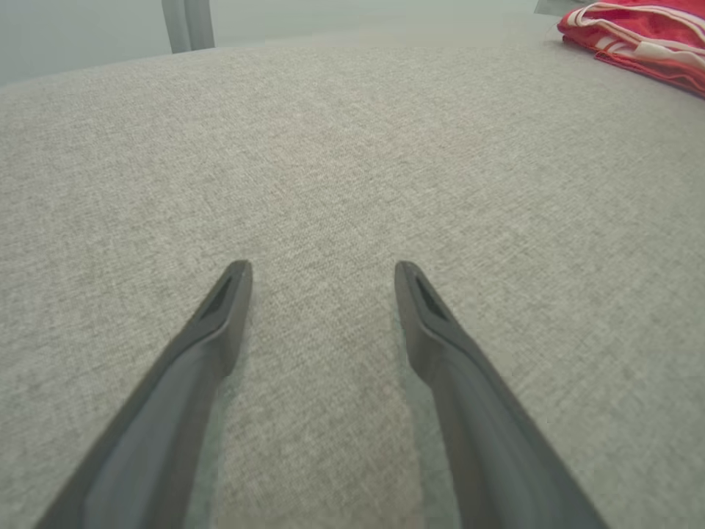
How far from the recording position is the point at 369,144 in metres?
0.171

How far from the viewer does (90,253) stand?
0.349 feet

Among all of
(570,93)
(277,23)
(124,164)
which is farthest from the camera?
(277,23)

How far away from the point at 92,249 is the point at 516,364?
135 millimetres

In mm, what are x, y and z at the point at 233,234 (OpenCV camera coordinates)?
(-41, -11, 121)

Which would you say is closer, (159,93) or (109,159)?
(109,159)

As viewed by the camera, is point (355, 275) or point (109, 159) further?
point (109, 159)

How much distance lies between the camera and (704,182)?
197mm

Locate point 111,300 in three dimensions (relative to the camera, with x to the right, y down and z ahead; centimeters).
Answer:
(-7.0, 1.1, 9.7)

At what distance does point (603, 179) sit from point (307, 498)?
188 millimetres

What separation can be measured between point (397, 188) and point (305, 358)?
0.276ft

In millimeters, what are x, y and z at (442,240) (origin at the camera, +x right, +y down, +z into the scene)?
(32, -9, 133)

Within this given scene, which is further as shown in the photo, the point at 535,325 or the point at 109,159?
the point at 109,159

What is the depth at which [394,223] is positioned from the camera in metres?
0.136

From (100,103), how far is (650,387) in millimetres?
263

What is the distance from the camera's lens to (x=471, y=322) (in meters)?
0.113

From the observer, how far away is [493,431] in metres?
0.063

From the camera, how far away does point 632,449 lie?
99 mm

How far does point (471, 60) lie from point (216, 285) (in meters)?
0.278

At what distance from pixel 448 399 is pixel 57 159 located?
0.568 ft

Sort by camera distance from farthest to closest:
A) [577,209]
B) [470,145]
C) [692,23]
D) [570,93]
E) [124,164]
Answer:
[692,23]
[570,93]
[470,145]
[577,209]
[124,164]

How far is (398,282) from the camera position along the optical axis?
10.4cm

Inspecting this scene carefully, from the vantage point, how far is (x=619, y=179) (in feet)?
0.597
